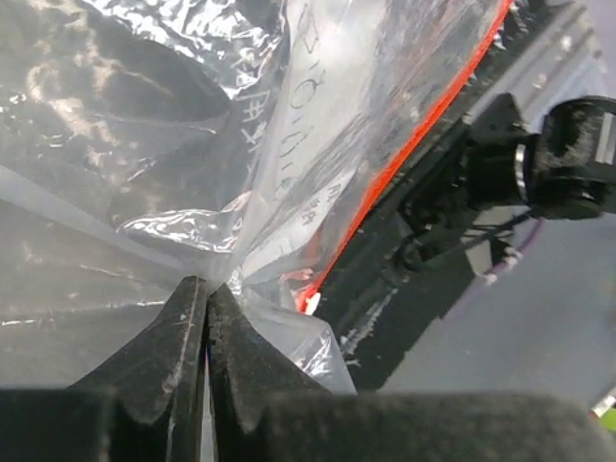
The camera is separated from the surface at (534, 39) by 25.1 inches.
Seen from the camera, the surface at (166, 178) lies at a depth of 12.1 inches.
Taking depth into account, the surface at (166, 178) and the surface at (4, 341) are 4.9 inches apart.
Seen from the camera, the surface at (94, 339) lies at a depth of 11.5 inches.
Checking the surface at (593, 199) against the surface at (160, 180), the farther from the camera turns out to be the surface at (593, 199).
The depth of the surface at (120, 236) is 11.8 inches.
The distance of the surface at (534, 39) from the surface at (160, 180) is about 19.4 inches.
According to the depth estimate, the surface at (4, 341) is 11.0 inches from the camera.
